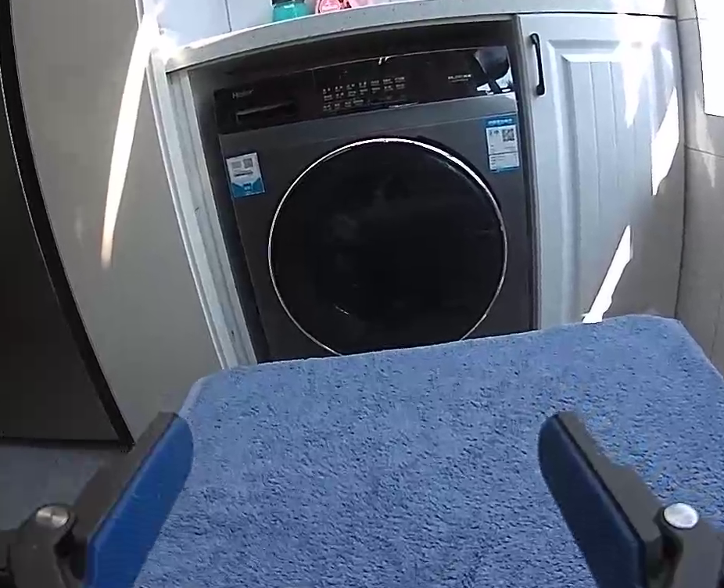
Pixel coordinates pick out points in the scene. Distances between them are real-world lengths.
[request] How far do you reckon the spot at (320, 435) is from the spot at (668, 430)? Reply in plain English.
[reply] A straight line from the spot at (320, 435) to the spot at (668, 430) would be 32.5 centimetres long.
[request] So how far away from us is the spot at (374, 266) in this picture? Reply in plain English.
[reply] From where the picture was taken, the spot at (374, 266) is about 95.5 centimetres away.
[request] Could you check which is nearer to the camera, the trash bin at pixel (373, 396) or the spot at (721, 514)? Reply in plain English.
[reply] No trash bin in view, so I can't say.
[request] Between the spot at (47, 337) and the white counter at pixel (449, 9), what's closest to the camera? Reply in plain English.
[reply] In this photo, of the spot at (47, 337) and the white counter at pixel (449, 9), the one closer to the camera is the white counter at pixel (449, 9).
